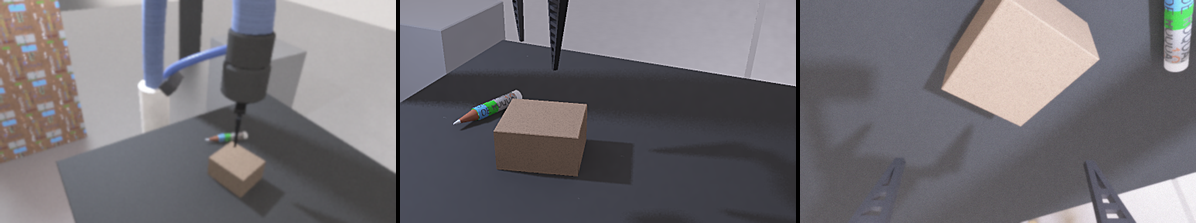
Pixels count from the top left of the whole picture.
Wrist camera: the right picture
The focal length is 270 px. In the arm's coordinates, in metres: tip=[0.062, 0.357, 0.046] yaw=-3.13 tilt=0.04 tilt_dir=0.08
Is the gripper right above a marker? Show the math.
Marker: pixel (1177, 33)
Going straight down, the gripper lands at: (1000, 65)
Gap right in the image ~ 0.122 m
Gap up in the image ~ 0.011 m
Image right, in the arm's axes = (cos(yaw), sin(yaw)) = (cos(-3.13), sin(-3.13)) = (-1.000, -0.012)
Image up, in the arm's axes = (-sin(yaw), cos(yaw)) = (0.012, -1.000)
Move = gap right * image right + gap up * image up = 0.122 * (-1.000, -0.012) + 0.011 * (0.012, -1.000) = (-0.122, -0.012) m
Target = tip + move = (0.062, 0.357) + (-0.122, -0.012) = (-0.060, 0.345) m
Length of the move = sqrt((-0.122)**2 + (-0.012)**2) = 0.123 m
Lined up (within 0.02 m)? 0.123 >= 0.02, so no
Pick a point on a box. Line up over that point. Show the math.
Box: pixel (1019, 57)
Going straight down, the gripper lands at: (1000, 65)
Gap right in the image ~ 0.011 m
Gap up in the image ~ 0.007 m
Image right, in the arm's axes = (cos(yaw), sin(yaw)) = (cos(-3.13), sin(-3.13)) = (-1.000, -0.012)
Image up, in the arm's axes = (-sin(yaw), cos(yaw)) = (0.012, -1.000)
Move = gap right * image right + gap up * image up = 0.011 * (-1.000, -0.012) + 0.007 * (0.012, -1.000) = (-0.011, -0.007) m
Target = tip + move = (0.062, 0.357) + (-0.011, -0.007) = (0.051, 0.350) m
Length of the move = sqrt((-0.011)**2 + (-0.007)**2) = 0.013 m
Lined up before the move (within 0.02 m)? 0.013 < 0.02, so yes
